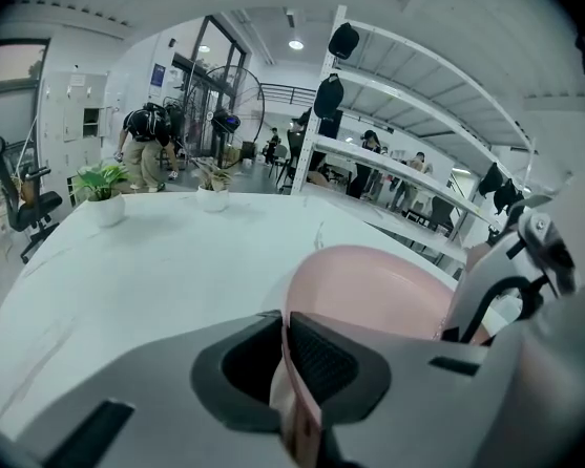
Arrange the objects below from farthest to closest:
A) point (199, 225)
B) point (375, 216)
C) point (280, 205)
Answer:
1. point (375, 216)
2. point (280, 205)
3. point (199, 225)

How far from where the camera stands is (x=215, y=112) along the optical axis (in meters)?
0.88

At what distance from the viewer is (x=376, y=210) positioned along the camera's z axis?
4.012 feet

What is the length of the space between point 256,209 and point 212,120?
3.391 ft

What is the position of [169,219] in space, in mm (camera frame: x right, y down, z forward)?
(-197, -24, 213)

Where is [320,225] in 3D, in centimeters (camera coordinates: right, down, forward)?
(6.5, -2.1, 35.7)

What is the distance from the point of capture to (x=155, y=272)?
0.416 feet

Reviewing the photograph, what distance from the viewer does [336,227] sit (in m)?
0.37

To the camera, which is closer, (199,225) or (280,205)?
(199,225)

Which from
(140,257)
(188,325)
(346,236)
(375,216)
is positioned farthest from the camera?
(375,216)

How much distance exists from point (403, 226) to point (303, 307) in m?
1.24

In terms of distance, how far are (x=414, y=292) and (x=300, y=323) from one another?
7.88 inches

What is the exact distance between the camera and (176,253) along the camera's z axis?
16.0 cm

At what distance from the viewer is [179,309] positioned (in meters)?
0.11

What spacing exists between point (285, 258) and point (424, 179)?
3.594 ft

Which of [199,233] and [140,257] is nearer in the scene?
[140,257]

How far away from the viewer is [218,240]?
8.11 inches

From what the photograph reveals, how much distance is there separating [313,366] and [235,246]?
17.2cm

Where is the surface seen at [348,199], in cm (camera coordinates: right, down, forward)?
(46.2, -28.4, 126.5)

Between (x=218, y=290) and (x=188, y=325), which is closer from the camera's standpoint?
(x=188, y=325)

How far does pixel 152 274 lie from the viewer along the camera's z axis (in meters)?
0.12

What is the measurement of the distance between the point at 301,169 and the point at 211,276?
910mm

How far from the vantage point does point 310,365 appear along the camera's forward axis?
75 mm
